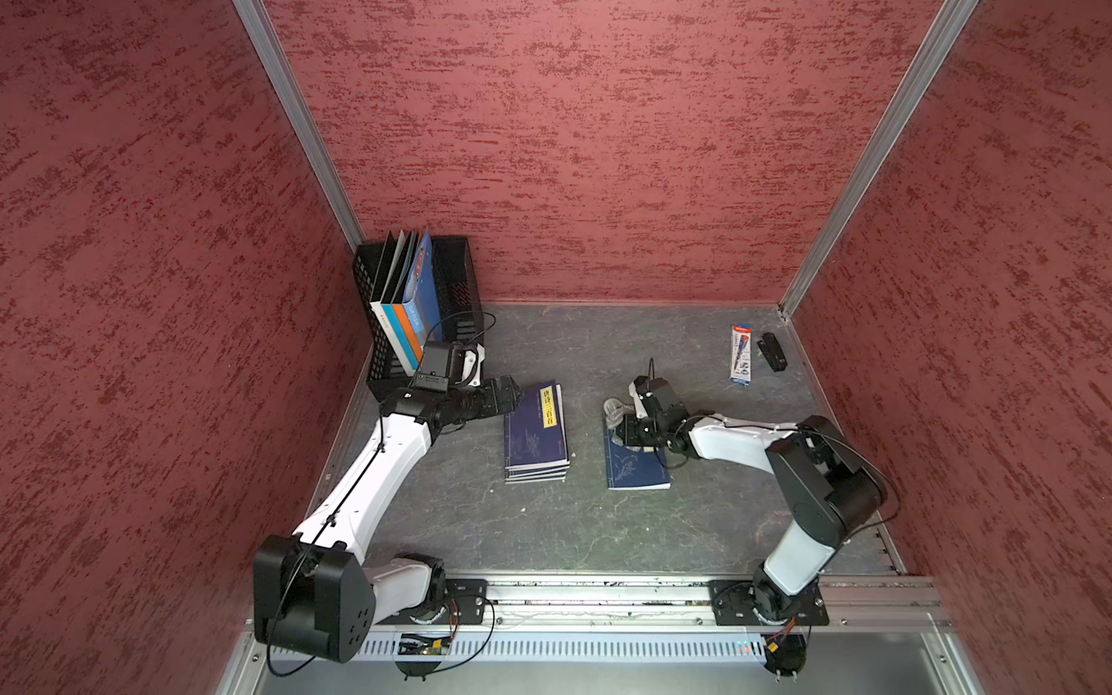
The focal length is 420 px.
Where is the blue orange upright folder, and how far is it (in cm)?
(423, 299), 83.6 cm
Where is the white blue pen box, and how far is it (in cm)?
(740, 333), 115.6 cm
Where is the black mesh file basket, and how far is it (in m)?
(463, 304), 1.158 m
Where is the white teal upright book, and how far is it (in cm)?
(383, 304), 80.3 cm
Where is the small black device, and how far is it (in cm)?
(768, 346), 109.7 cm
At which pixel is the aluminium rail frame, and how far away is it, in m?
(896, 602), 0.775 m
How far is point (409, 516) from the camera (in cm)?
85.4
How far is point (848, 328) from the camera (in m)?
1.02
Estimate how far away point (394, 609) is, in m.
0.56
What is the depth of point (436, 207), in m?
1.02
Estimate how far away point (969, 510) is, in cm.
70.5
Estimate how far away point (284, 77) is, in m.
0.78
